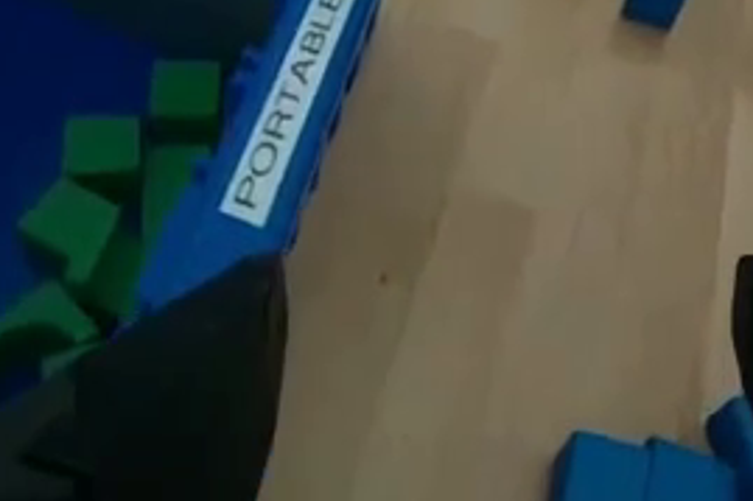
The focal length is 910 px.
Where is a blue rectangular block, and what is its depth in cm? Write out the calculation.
Pixel: (603, 466)
Opposite edges: (553, 482), (642, 497)
Span in pixels = √((642 - 553)² + (497 - 482)²) = 90 px
Real span ≈ 3.3 cm
Depth = focal length × real span / span in pixels = 910 × 3.3 / 90 = 33.4 cm
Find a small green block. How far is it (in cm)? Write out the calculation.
Pixel: (68, 225)
Opposite edges: (44, 269), (87, 190)
Span in pixels = √((87 - 44)² + (269 - 190)²) = 90 px
Real span ≈ 3.5 cm
Depth = focal length × real span / span in pixels = 910 × 3.5 / 90 = 35.4 cm
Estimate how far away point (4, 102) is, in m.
0.417
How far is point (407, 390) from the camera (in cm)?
37.0
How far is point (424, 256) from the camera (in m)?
0.407
